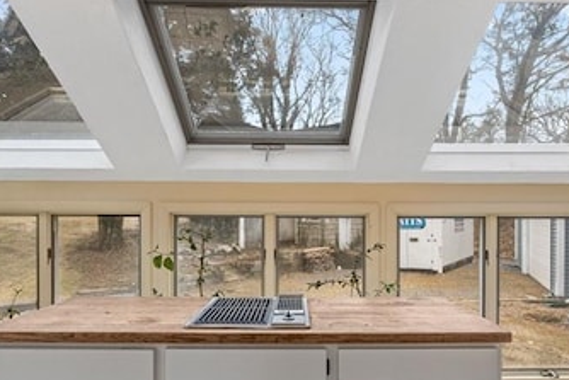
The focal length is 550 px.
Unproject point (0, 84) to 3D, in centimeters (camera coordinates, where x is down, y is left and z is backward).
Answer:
(-56, 151, -300)

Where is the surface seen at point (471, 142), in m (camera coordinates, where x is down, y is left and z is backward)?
(-0.30, -1.18, -3.47)

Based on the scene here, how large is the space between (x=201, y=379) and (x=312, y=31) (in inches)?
65.7

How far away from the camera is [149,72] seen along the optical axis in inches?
107

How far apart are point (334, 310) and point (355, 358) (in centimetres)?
40

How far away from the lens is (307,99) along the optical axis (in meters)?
3.14

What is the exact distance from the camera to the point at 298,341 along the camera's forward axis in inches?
74.6

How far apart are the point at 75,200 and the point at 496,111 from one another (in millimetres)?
2724

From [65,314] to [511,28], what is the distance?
7.76 feet

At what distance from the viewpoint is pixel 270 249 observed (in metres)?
3.76

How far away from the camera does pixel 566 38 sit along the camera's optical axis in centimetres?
270

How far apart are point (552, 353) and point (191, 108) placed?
3012 mm

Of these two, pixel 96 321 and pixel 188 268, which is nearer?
pixel 96 321

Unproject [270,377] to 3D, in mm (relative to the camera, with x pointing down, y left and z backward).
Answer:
(666, 51, -1910)

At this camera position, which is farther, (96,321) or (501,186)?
(501,186)

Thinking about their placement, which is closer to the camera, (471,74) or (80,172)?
(471,74)

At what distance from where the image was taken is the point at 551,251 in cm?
386

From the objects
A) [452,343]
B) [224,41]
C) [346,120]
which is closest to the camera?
[452,343]

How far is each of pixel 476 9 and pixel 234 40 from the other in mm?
1129

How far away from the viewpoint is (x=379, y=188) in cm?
368

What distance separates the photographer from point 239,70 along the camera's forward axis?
292cm

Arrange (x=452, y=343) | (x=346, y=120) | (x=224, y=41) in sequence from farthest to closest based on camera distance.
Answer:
(x=346, y=120), (x=224, y=41), (x=452, y=343)

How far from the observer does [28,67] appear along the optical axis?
286cm
